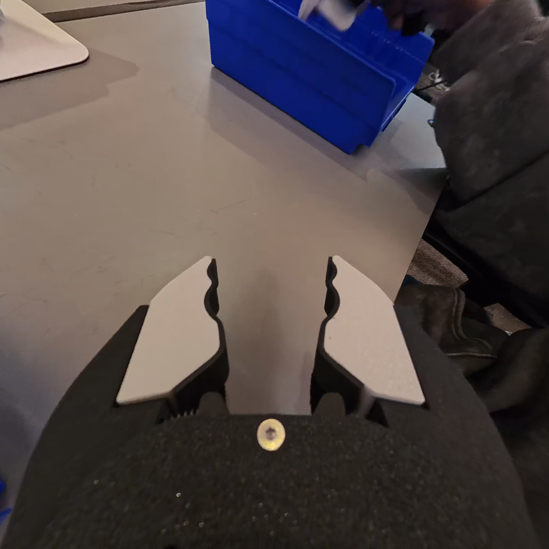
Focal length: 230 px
1. the depth at the point at column 38, row 119? Reply in plain English.
Roughly 243 millimetres.
2. How far apart, point to point, are the point at column 38, row 119 and the point at column 175, row 7? Reply in plain English.
Close to 374 millimetres.
3. Which is at a greater distance from the camera, the point at column 435, row 336 or the point at column 509, row 402? Reply in plain English.
I'd go with the point at column 435, row 336.
